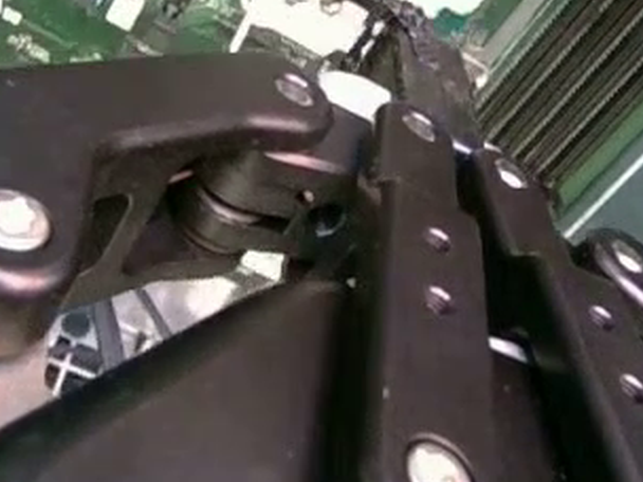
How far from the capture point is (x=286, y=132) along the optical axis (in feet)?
0.357

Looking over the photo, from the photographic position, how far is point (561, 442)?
88 mm

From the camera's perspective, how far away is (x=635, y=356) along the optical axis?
0.096m

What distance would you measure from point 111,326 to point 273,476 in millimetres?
181

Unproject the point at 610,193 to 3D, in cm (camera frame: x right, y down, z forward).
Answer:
(8.8, -1.5, 25.3)

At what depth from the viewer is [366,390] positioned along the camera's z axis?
72mm

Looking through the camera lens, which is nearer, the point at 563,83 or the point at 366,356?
the point at 366,356

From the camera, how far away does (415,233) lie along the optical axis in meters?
0.096

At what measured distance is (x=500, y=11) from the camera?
0.223 m

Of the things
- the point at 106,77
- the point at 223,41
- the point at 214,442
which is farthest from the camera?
the point at 223,41

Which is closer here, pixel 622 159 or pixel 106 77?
pixel 106 77

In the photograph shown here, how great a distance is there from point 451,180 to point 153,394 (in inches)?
2.25

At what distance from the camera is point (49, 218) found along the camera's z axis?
76mm

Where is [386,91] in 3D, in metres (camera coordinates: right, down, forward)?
(0.011, -0.027, 0.147)

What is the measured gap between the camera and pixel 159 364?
0.246 ft

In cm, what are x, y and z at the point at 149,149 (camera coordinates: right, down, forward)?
(-1.9, -1.1, 9.5)

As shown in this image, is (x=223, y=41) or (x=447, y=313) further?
(x=223, y=41)

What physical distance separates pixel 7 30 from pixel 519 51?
0.145 metres

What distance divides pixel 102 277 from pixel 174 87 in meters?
0.025

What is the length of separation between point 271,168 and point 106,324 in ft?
0.476

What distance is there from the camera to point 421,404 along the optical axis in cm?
7.2

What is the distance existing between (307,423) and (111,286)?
0.138 feet

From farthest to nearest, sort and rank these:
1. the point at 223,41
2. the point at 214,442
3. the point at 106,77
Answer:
the point at 223,41
the point at 106,77
the point at 214,442
